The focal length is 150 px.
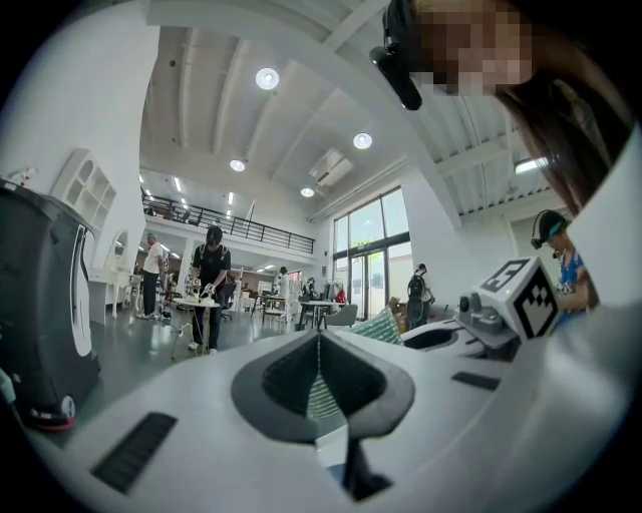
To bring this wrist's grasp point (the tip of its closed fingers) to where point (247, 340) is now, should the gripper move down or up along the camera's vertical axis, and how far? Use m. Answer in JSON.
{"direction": "down", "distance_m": 1.350}

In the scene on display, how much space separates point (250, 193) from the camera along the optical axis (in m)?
5.645

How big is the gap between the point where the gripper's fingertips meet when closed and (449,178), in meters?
2.827

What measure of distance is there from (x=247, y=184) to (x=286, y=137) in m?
2.505

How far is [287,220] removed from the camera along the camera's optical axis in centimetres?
661.2

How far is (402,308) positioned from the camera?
10.251ft

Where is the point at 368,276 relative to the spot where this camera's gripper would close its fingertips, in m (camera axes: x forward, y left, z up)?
(4.741, -1.647, -0.595)

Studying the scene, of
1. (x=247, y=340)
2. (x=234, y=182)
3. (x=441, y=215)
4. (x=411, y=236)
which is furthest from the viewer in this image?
(x=234, y=182)

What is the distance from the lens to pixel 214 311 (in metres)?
1.553

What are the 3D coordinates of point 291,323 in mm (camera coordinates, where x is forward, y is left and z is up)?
(4135, 784, -1930)

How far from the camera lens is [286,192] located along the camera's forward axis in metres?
6.538

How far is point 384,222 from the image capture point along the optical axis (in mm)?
4644

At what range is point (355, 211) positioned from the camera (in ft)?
19.366

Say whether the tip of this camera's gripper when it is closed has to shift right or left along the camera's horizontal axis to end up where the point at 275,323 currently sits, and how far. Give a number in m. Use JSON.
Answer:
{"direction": "left", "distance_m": 1.175}

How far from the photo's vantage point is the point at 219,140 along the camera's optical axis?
4002 millimetres

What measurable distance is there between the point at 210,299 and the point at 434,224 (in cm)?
443.0

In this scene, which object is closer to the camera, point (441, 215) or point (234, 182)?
point (441, 215)

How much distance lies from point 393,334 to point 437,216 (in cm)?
412.7

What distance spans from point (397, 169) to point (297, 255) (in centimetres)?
497.9

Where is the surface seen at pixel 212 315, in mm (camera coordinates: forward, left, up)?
(1539, 1278, -707)

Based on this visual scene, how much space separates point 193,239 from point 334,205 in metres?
5.350

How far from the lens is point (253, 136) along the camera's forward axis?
13.209ft

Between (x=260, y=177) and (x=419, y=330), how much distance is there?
7.072 meters

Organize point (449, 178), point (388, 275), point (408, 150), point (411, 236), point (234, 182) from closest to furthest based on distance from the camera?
point (408, 150), point (449, 178), point (411, 236), point (388, 275), point (234, 182)

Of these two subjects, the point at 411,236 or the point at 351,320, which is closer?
the point at 351,320

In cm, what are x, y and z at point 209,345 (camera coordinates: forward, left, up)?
(143.8, 131.7, -107.2)

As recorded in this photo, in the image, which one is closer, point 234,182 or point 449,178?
point 449,178
